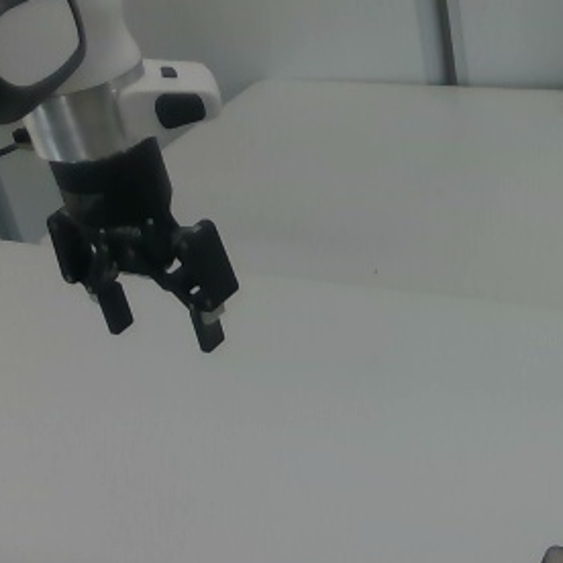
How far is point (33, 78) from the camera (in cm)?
73.1
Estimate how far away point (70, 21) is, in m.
0.752
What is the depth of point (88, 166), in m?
0.849
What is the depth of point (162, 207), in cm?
87.6
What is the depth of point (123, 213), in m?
0.858
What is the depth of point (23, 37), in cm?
72.1
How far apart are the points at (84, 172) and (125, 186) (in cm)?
2.8
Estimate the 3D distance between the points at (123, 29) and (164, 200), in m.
0.122
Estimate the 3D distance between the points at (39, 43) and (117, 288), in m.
0.268
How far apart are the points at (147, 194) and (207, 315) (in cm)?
9.9
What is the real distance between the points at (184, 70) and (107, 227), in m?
0.122
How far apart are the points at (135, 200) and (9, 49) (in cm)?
16.5
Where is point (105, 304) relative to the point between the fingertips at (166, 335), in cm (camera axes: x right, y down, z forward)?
-4.7, -2.4, -0.2
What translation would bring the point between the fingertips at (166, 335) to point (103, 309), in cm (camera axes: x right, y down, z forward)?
-4.9, -2.1, 0.2
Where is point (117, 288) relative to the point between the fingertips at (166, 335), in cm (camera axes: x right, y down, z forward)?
-4.0, -3.7, 0.7
